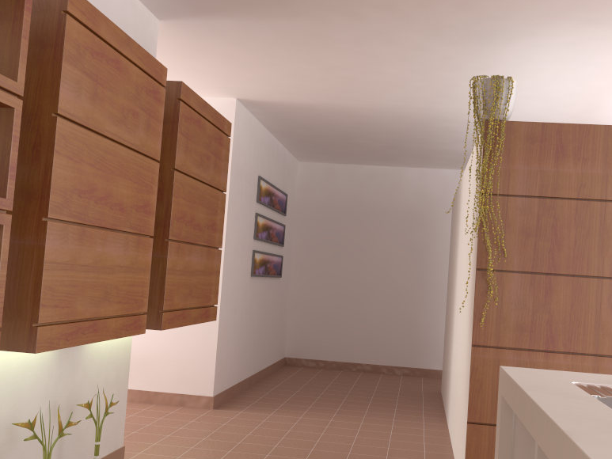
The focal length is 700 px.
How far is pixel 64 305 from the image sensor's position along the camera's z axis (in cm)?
243

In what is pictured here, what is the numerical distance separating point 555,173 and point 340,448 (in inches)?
87.7

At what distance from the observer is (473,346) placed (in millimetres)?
3650

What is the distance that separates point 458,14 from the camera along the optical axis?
3.59m

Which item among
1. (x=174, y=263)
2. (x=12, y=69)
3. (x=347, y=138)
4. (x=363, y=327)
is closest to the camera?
(x=12, y=69)

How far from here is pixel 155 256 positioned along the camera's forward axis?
339 cm

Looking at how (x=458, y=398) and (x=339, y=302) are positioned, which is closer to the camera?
(x=458, y=398)

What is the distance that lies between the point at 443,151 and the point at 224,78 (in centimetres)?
295

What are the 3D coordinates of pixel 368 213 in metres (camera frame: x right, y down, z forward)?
(0.76, -0.20, 8.50)

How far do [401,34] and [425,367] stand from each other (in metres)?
5.18

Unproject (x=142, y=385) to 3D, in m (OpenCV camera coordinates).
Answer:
(-1.31, 1.25, 5.68)

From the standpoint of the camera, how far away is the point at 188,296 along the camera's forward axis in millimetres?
3699

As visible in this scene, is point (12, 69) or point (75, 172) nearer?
point (12, 69)

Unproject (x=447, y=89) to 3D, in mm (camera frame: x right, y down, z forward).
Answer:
(1009, -1000, 4965)

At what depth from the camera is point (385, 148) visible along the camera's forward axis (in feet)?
24.2

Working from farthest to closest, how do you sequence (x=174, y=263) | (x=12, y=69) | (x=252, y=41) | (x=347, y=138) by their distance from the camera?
(x=347, y=138)
(x=252, y=41)
(x=174, y=263)
(x=12, y=69)

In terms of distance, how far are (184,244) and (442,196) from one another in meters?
5.32

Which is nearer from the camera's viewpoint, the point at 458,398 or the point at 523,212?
the point at 523,212

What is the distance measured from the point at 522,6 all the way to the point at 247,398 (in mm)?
4069

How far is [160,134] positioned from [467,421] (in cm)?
210

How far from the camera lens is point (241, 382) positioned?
21.0ft

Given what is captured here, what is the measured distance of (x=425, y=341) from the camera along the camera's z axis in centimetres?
828

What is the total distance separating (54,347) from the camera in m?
2.38
